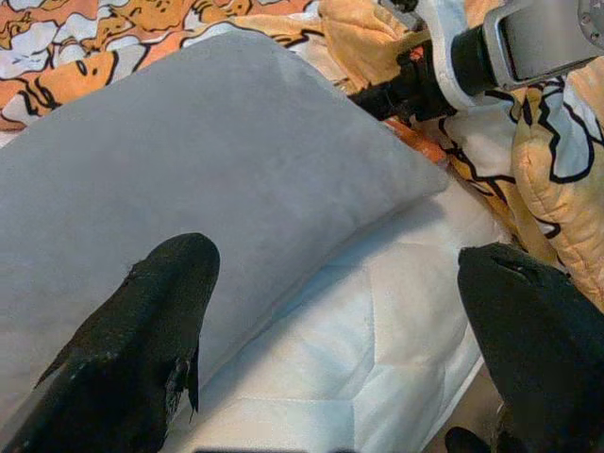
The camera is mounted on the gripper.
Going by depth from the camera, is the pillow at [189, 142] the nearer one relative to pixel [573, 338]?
no
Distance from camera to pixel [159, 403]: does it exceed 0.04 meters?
yes
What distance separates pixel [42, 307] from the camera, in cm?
18.4 centimeters
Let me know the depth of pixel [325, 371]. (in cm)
29.1 centimeters
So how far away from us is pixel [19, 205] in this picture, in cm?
20.5 centimeters
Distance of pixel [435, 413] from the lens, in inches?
13.4 inches
